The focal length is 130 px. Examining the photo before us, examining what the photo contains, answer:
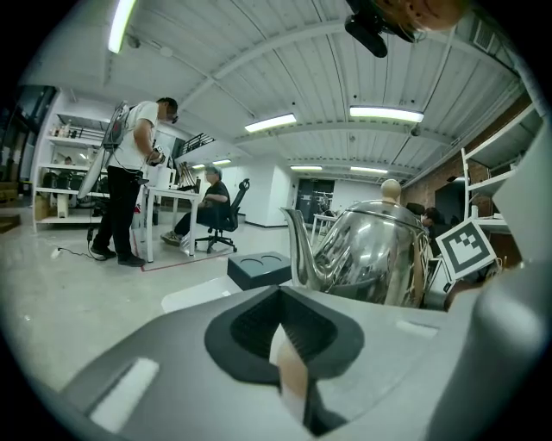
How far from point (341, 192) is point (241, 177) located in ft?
13.473

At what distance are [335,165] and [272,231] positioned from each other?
3.194 metres

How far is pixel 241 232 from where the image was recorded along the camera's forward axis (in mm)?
3254

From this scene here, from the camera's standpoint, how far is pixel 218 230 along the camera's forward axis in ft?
6.041

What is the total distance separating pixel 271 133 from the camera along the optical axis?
291.2 centimetres

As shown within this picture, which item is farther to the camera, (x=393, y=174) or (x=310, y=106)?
(x=393, y=174)

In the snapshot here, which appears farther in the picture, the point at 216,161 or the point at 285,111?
the point at 216,161

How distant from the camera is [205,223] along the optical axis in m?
1.665

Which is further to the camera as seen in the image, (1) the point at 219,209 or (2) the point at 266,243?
(2) the point at 266,243

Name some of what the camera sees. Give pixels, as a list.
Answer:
- kettle (371,258)

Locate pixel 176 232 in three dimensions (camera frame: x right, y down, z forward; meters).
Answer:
(-1.410, 0.152, 1.550)

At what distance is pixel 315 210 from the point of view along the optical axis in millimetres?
5218

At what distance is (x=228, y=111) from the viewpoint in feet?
7.913

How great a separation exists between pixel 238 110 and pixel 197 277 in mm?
3380

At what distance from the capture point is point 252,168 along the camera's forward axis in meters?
4.884

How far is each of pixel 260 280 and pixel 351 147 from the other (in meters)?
4.202

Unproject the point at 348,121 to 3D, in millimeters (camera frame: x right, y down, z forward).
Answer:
(1524, -2165, 2150)

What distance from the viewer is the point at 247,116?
2.601m
